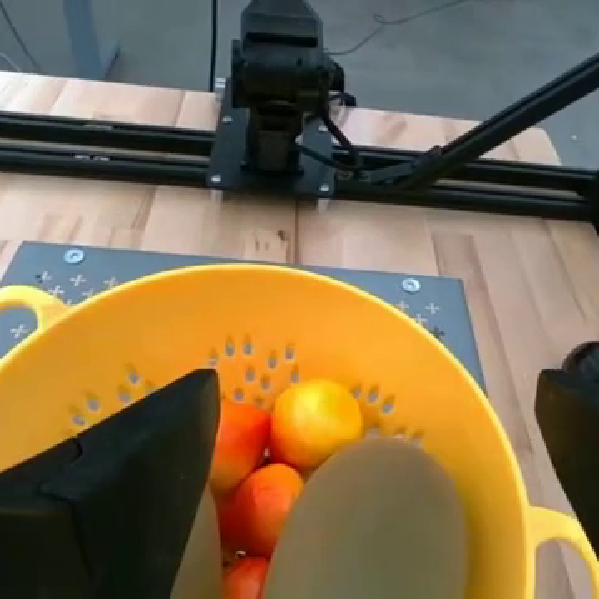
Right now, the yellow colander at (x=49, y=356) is 10.4 cm from the gripper tips.
